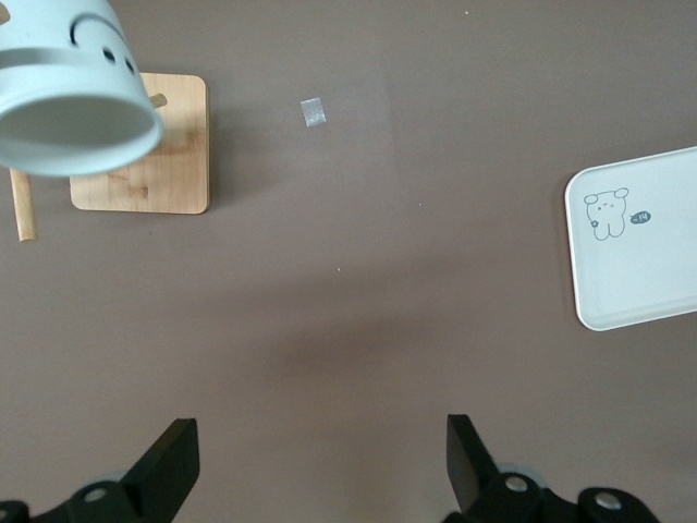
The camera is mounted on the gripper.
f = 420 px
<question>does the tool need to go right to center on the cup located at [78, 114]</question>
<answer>No.</answer>
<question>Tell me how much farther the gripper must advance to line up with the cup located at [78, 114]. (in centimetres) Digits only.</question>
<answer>10.7</answer>
